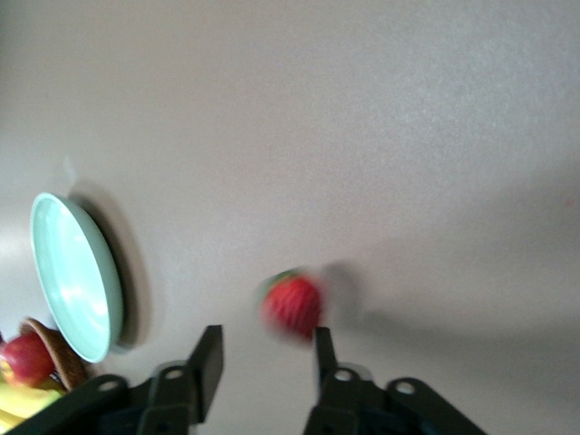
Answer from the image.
Tell me whether the plate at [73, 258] sits left of the fingers. Write 1 for yes and 0 for no.
1
Teleop check — nudging the hand 0.19 meters forward, would it still be short of the plate? Write 1 for yes and 0 for no.
1
What vertical correction in the tool frame aligns the tool tip with the strawberry?
0.013 meters up
Is the strawberry leftwards compared to the claw? Write 1 for yes and 0 for no.
0
What's the forward offset of the strawberry from the fingertips along the tool axis?
0.011 meters
